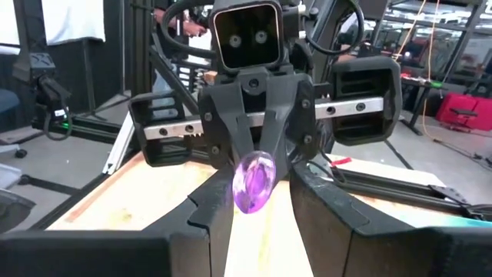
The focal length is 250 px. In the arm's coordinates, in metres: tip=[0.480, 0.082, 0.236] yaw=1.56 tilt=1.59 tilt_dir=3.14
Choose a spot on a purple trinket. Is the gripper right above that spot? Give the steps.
Purple trinket: pixel (254, 181)
Where the gripper would land: (268, 179)
Offset right in the picture ≈ -0.007 m
Offset up in the picture ≈ -0.010 m
Picture right, in the arm's axes = (cos(yaw), sin(yaw)) = (cos(1.56), sin(1.56)) = (0.011, 1.000)
Picture up, in the arm's axes = (-sin(yaw), cos(yaw)) = (-1.000, 0.011)
Move = offset right · picture right + offset up · picture up = -0.007 · (0.011, 1.000) + (-0.010) · (-1.000, 0.011) = (0.010, -0.007) m
New position = tip + move = (0.480, 0.082) + (0.010, -0.007) = (0.490, 0.075) m
Length of the move = √(0.010² + (-0.007)²) = 0.012 m
Lined up (within 0.02 m)? 0.012 < 0.02, so yes
